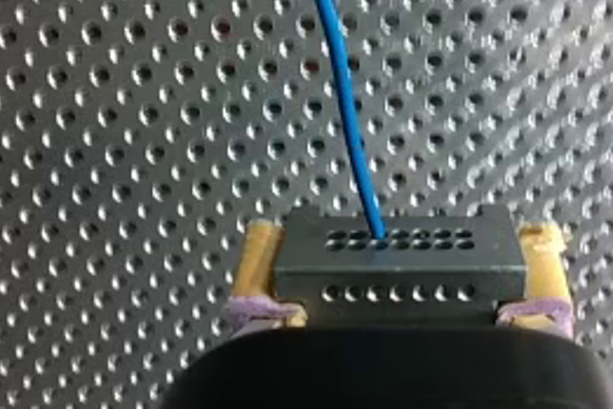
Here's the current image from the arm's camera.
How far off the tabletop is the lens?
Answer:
32.6 cm
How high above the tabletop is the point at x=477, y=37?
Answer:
0.0 cm
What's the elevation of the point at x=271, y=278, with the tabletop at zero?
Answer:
23.9 cm
